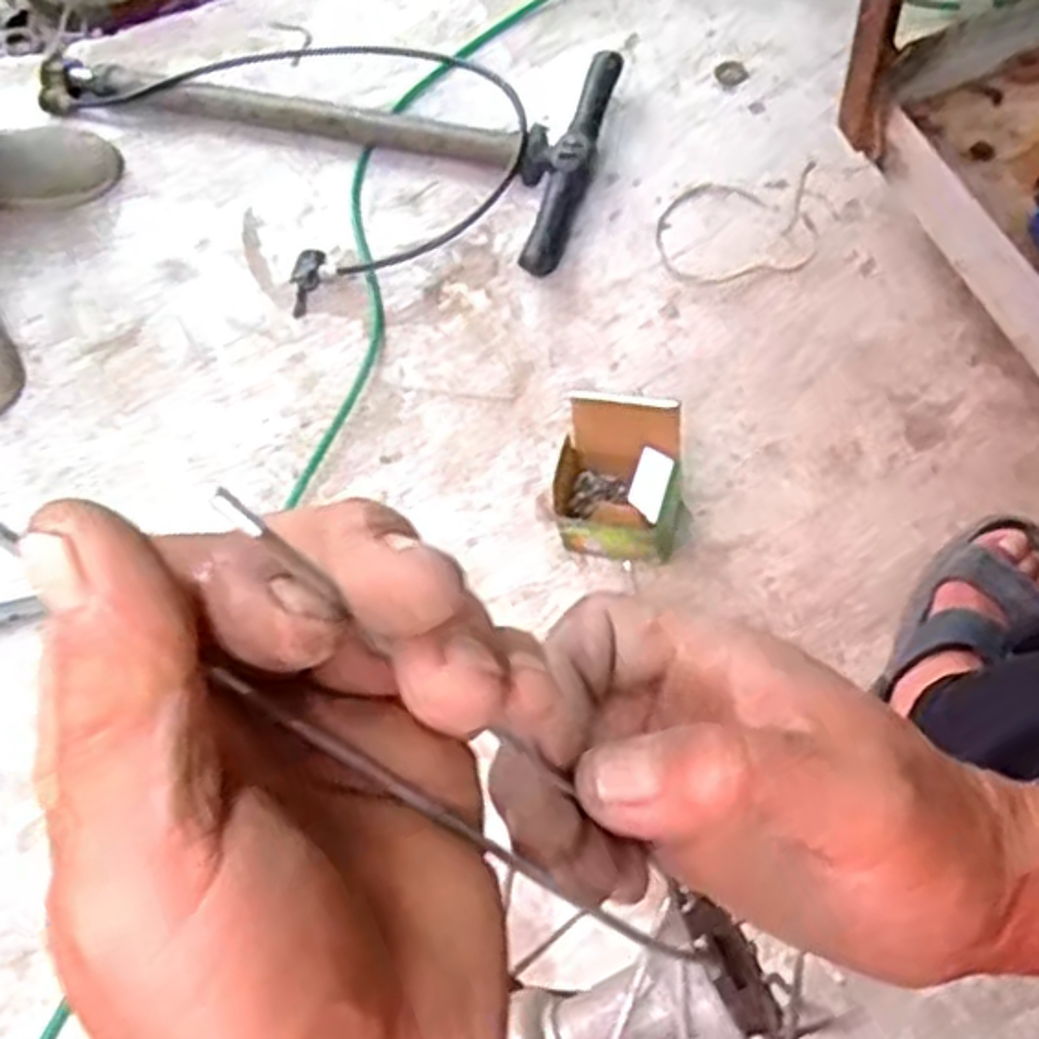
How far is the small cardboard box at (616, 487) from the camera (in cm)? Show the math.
Endpoints: (618, 395), (619, 561)
Physical size ~ 12.7 cm
Size in the image = sqrt((619 - 618)**2 + (561 - 395)**2) = 166 px
Focal length ~ 1080 px
Distance from the camera = focal length * physical size / size in the image = 1080 * 12.7 / 166 = 82.6 cm
